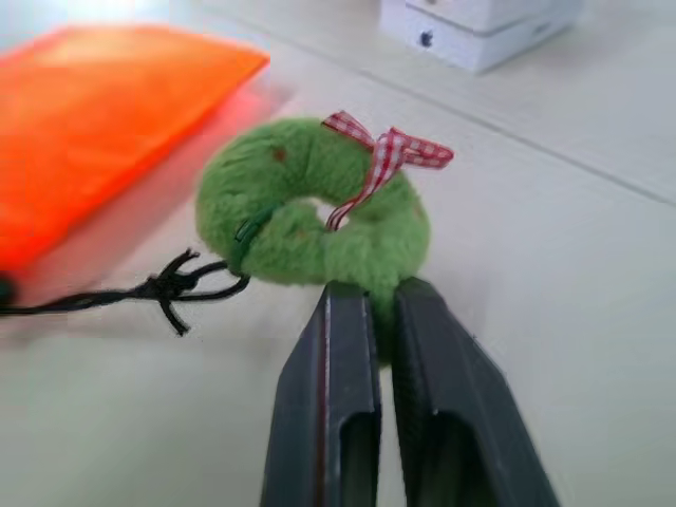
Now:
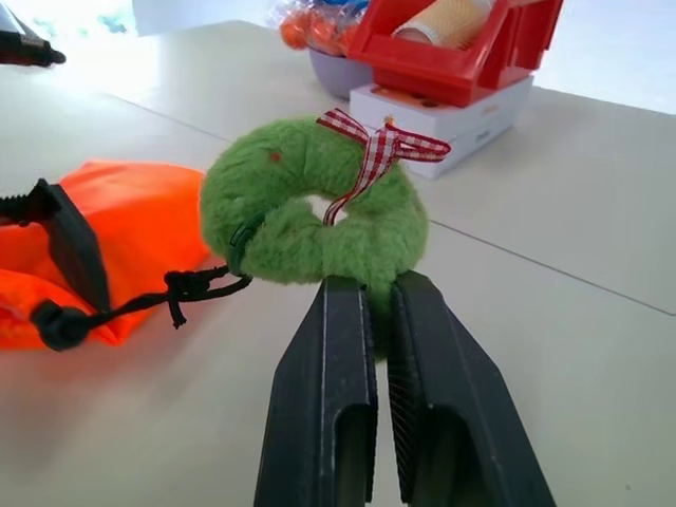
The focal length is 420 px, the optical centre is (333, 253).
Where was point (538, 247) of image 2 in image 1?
[603, 161]
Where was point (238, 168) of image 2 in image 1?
moved
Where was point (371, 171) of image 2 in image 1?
moved
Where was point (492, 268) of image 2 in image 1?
[548, 180]
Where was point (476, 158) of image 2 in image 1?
[529, 56]
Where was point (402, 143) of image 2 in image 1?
moved
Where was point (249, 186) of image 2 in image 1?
moved
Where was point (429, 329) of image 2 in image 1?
on the gripper
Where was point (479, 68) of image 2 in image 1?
out of view
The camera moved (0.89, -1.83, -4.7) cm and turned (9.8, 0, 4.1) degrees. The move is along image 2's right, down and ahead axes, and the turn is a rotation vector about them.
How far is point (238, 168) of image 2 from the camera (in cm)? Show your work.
Same point in image 1: it moved, so can't triangulate
Estimated depth ≈ 10.3 cm
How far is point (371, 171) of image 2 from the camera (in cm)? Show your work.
Same point in image 1: it moved, so can't triangulate
Estimated depth ≈ 10.1 cm
